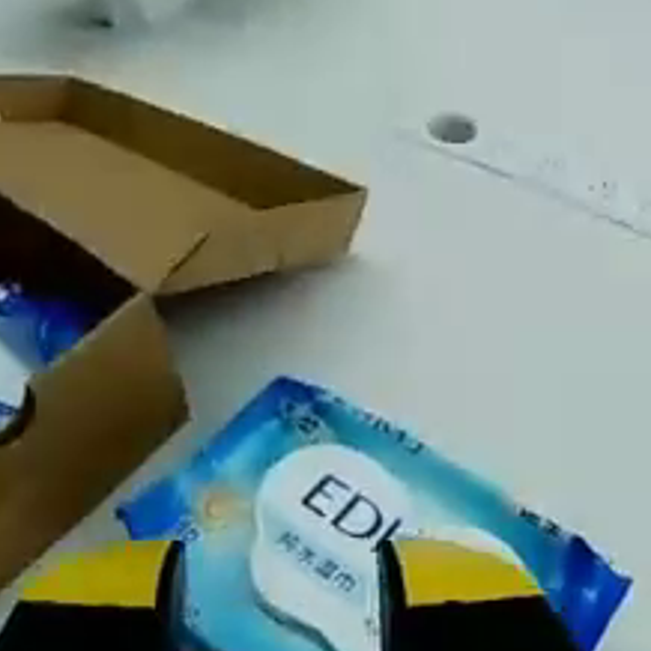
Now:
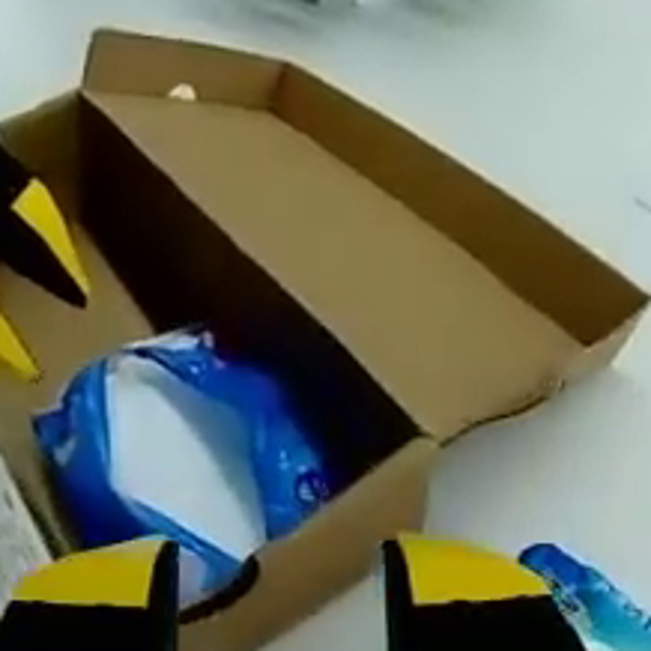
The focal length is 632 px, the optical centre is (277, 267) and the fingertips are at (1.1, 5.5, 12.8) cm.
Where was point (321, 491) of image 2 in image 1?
[75, 341]
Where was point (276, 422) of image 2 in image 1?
[60, 325]
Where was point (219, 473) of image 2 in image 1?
[22, 365]
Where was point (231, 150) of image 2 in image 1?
[26, 151]
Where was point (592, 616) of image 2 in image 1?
[331, 426]
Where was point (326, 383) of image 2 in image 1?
[89, 286]
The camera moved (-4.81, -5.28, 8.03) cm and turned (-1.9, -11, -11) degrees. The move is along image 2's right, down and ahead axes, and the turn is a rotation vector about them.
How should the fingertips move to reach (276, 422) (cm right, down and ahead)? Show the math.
In image 1: (60, 325)
Lens distortion: small
With the camera's turn undone = (60, 325) rotated by (1.9, 11, 11) degrees = (184, 273)
Parallax in y = 273 - 422 = -149 px
Pixels from centre = 273 - 267 = 6 px
Depth = (focal length * move down - pixels from centre * move ahead) / parallax = (632 * (-5.28) - 6 * 8.03) / (-149) = (-3336.96 - 48.18) / (-149) = -3385.14 / (-149) = 22.7 cm
Right of the camera = (x - centre x) * depth / focal length = (276 - 277) * 22.7 / 632 = 0.0 cm
Down from the camera = (y - centre y) * depth / focal length = (422 - 267) * 22.7 / 632 = 5.6 cm
From the fingertips = (right, down, depth) - fingertips = (0.0, 5.6, 22.7) - (1.1, 5.5, 12.8) = (-1.1, 0.1, 9.9) cm
Between the fingers? no
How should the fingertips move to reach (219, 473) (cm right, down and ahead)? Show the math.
In image 1: (22, 365)
Lens distortion: large, but it has little effect on this depth
With the camera's turn undone = (22, 365) rotated by (1.9, 11, 11) degrees = (143, 303)
Parallax in y = 303 - 473 = -170 px
Pixels from centre = 303 - 267 = 36 px
Depth = (focal length * move down - pixels from centre * move ahead) / parallax = (632 * (-5.28) - 36 * 8.03) / (-170) = (-3336.96 - 289.08) / (-170) = -3626.04 / (-170) = 21.3 cm
Right of the camera ~ -2.1 cm
Down from the camera ~ 7.3 cm
From the fingertips = (right, down, depth) - fingertips = (-2.1, 7.3, 21.3) - (1.1, 5.5, 12.8) = (-3.2, 1.8, 8.5) cm
Between the fingers? no
